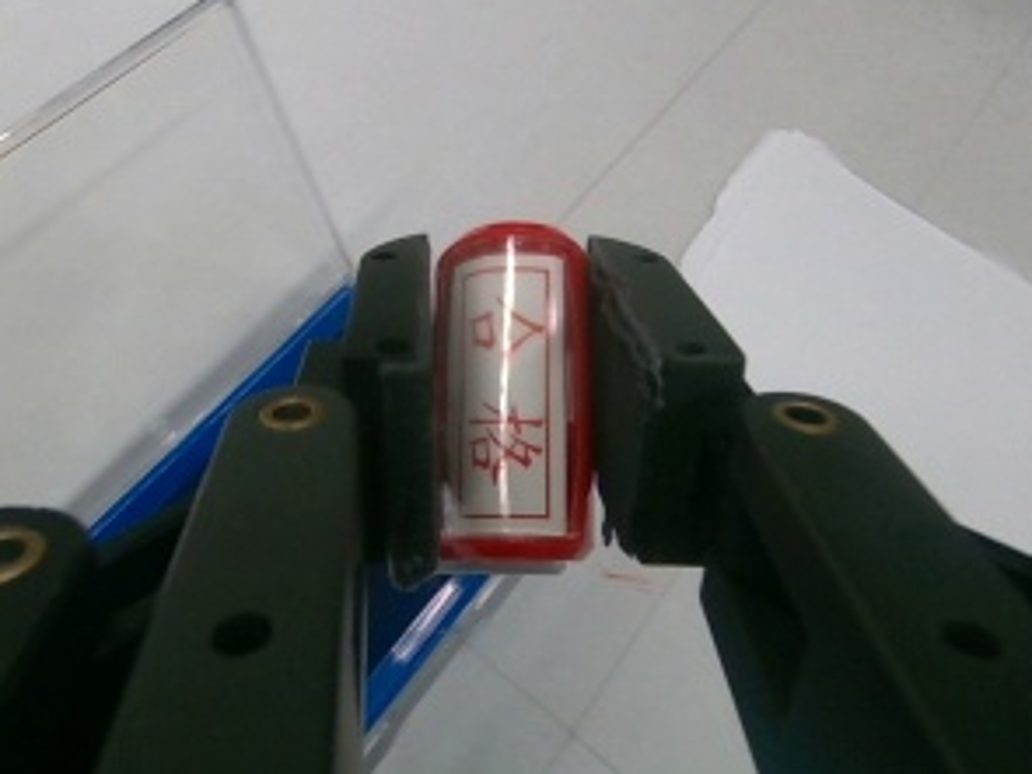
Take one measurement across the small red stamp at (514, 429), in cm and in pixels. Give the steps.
Actual span ~ 4.7 cm
Endpoints: (514, 225), (514, 562)
Span in the image = 562 - 225 = 337 px
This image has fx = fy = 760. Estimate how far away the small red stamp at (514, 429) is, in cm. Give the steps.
Depth = focal length * actual span / span in the image = 760 * 4.7 / 337 = 10.6 cm
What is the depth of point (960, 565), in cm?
6.0
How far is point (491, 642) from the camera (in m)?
0.195
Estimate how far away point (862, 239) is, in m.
0.257
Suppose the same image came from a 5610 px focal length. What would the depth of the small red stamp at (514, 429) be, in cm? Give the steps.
Depth = focal length * actual span / span in the image = 5610 * 4.7 / 337 = 78.2 cm
